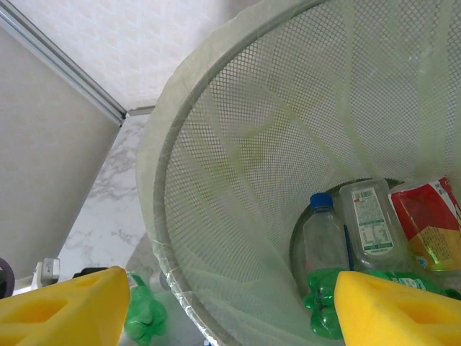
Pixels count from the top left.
How distant is the binned bottles at (364,217) from the gripper fingertips? Reply in plain English.
Answer:
The distance separating the binned bottles at (364,217) from the fingertips is 289 millimeters.
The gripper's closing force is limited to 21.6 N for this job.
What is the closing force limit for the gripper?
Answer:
The closing force limit is 21.6 N.
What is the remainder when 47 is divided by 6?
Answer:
Five
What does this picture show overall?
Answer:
A gripper with yellow fingers is over a lined mesh bin that holds a few pieces of packaging, with a pale wall and a marble-patterned floor around it.
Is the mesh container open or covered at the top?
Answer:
It is open at the top.
